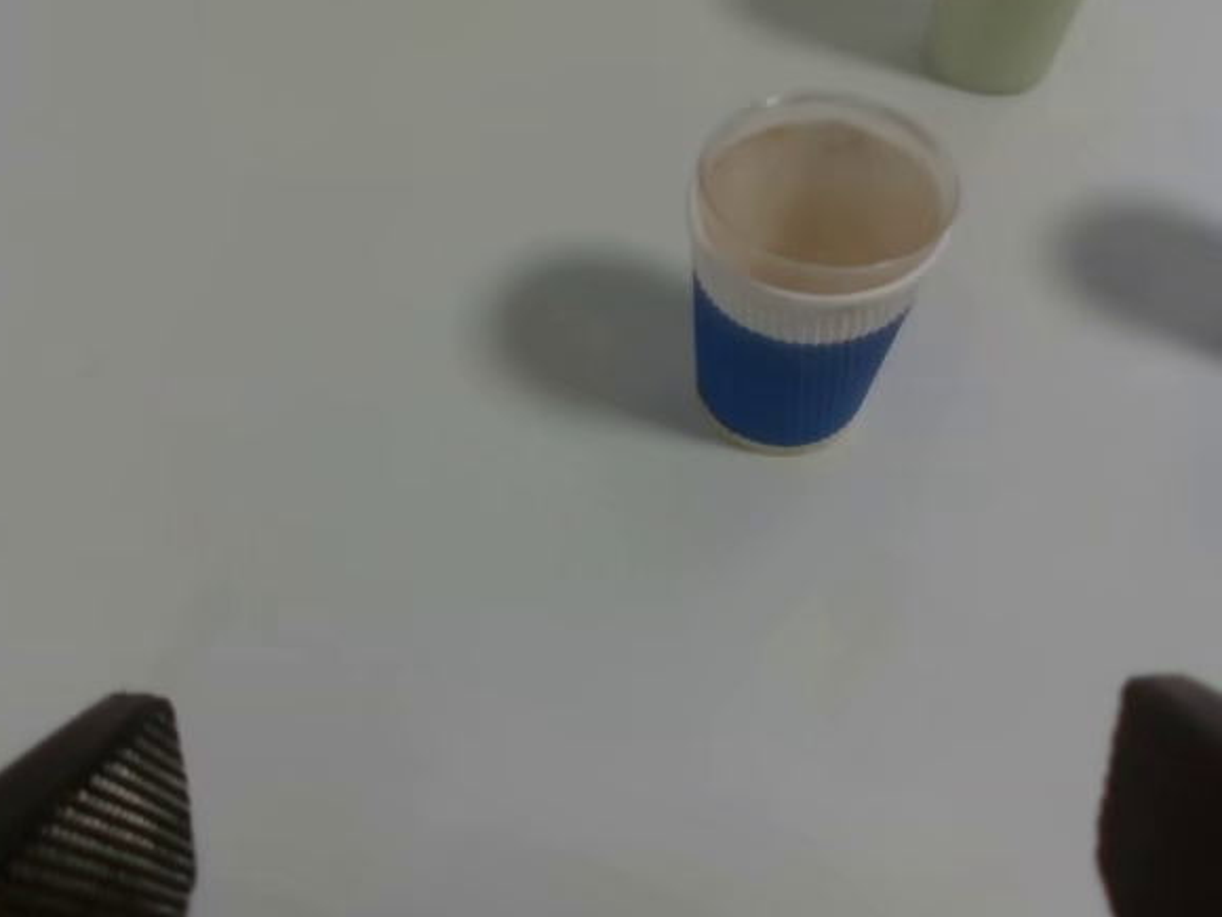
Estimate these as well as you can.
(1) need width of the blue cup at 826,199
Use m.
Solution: Just about 0.044 meters.
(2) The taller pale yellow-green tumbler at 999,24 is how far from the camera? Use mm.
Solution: 305 millimeters, roughly.
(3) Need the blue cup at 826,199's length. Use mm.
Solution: It's 69 millimeters long.
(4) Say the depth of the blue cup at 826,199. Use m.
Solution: I'd say 0.230 meters.
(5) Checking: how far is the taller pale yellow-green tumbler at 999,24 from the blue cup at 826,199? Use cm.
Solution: It comes to 11.0 centimeters.
